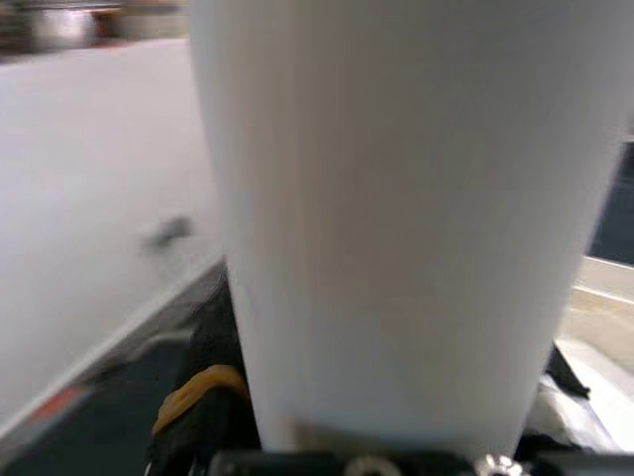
What's nearer the camera in this picture, the spot at <251, 56> or the spot at <235, 398>?
the spot at <251, 56>
What's the distance between the spot at <419, 325> and the spot at <251, 56>? (in mm)
41 millimetres
Can you estimate how far the spot at <213, 430> is from the spot at <235, 398>? (in mm)
6 millimetres
Is it the case that the spot at <434, 63> is closer to the camera than the spot at <215, 436>? True or false?
true
i need the depth for the spot at <419, 325>
(in mm)
55 millimetres
The spot at <426, 347> — depth? (in mm)
57 millimetres
